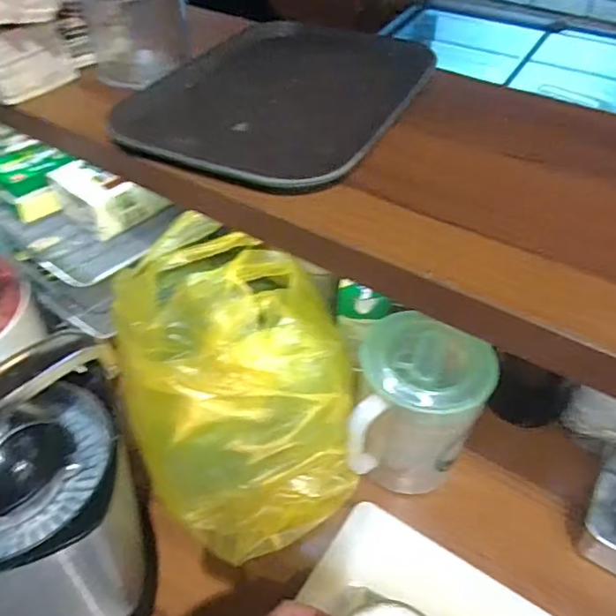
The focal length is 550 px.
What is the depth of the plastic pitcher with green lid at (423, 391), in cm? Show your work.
Endpoints: (456, 328), (378, 484)
Physical span ≈ 19.3 cm
Apparent span = √((456 - 378)² + (484 - 328)²) = 174 px
Distance = focal length · physical span / apparent span = 550 · 19.3 / 174 = 61.0 cm
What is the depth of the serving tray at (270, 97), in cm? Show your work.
Endpoints: (109, 127), (434, 54)
Physical span ≈ 35.1 cm
Apparent span = √((434 - 109)² + (127 - 54)²) = 333 px
Distance = focal length · physical span / apparent span = 550 · 35.1 / 333 = 58.0 cm
